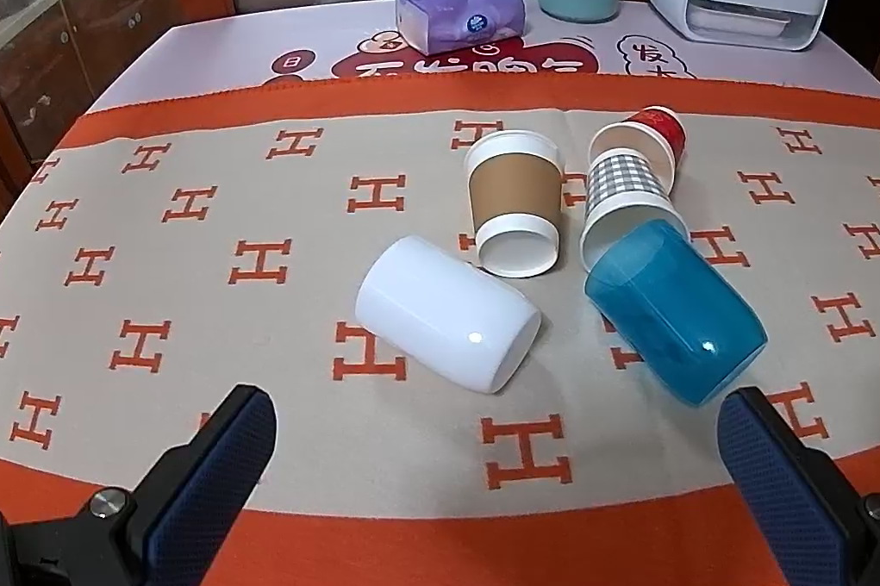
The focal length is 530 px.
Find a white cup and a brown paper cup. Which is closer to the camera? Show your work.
White cup: at (466, 325), depth ~ 28.1 cm
Brown paper cup: at (514, 169), depth ~ 35.5 cm
Depths: 28.1 < 35.5
Closer: white cup
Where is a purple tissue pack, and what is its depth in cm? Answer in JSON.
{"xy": [466, 14], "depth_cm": 58.7}
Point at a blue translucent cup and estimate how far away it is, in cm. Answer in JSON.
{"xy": [682, 317], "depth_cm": 28.5}
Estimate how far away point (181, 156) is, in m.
0.465
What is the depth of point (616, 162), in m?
0.370
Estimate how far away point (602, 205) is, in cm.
33.3
